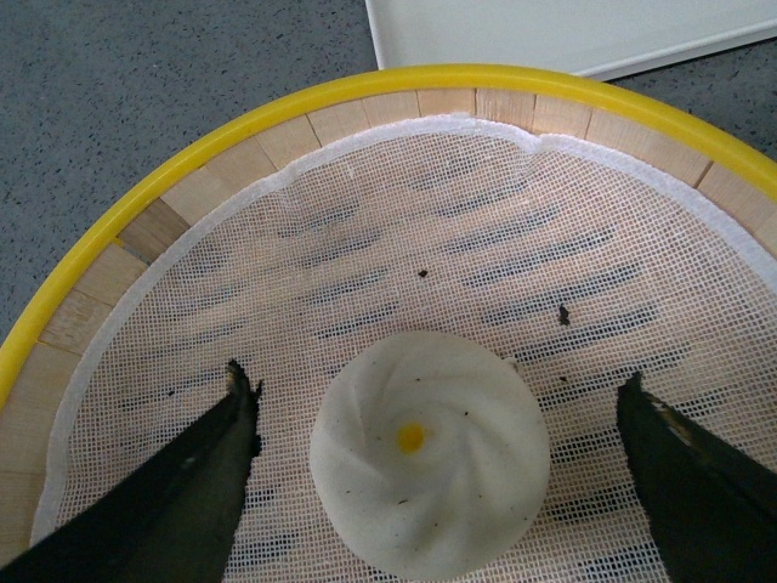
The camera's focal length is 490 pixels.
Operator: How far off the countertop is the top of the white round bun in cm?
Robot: 6.0 centimetres
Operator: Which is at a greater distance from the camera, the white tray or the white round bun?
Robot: the white tray
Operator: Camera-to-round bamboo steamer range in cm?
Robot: 13.2 centimetres
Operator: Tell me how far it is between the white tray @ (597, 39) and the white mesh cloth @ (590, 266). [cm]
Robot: 13.5 centimetres
